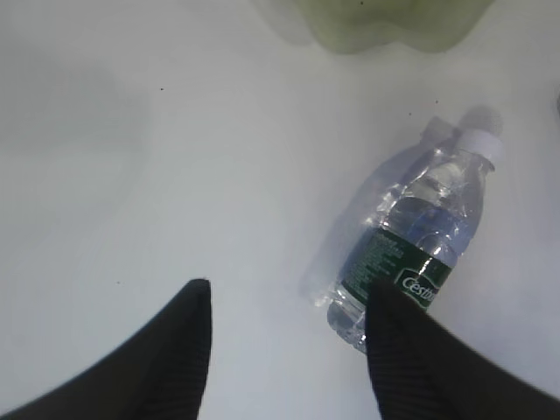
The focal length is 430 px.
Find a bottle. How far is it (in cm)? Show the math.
Pixel: (424, 225)
Endpoints: (348, 342), (483, 131)
Span in the image = sqrt((483 - 348)**2 + (342 - 131)**2) = 250 px
Physical span ~ 17.6 cm
Distance from the camera = focal length * physical span / span in the image = 430 * 17.6 / 250 = 30.3 cm
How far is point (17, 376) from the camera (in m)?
0.37
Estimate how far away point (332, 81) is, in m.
0.34
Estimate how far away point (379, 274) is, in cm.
29.8
